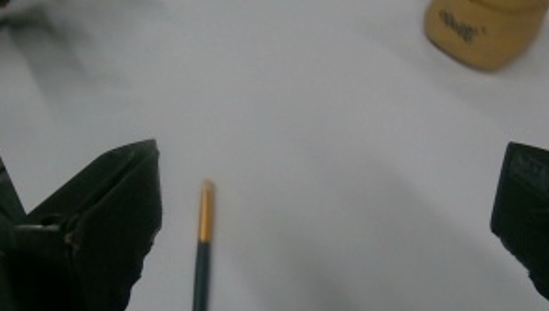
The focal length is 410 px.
- Identify the one closer to the camera: the surface at 79,308 or the surface at 192,8.
- the surface at 79,308
- Tell me the distance between the surface at 261,285 and the surface at 354,118.
- around 13.5 centimeters
- Using depth, how far is the surface at 434,54 from the surface at 535,2?
- around 8.2 centimeters
